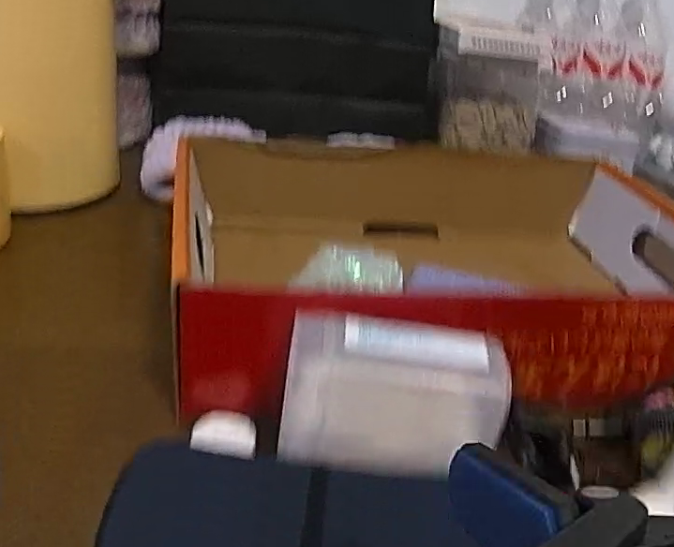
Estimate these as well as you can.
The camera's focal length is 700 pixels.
Depth estimate for the spot at (81, 432), please. [millimetres]
Answer:
About 283 mm.
If you measured from the camera, would the spot at (663, 537) or the spot at (229, 240) be closer?
Answer:
The spot at (663, 537) is the nearer one.
Which is farther out, the spot at (192, 249) or the spot at (300, 289)?
Answer:
The spot at (192, 249), I'd say.
Please tell me the depth of the spot at (228, 244) as seen from the camera. [millimetres]
Answer:
Its depth is about 467 mm.
Depth to the spot at (257, 492), please. [millimetres]
Answer:
Its depth is about 225 mm.
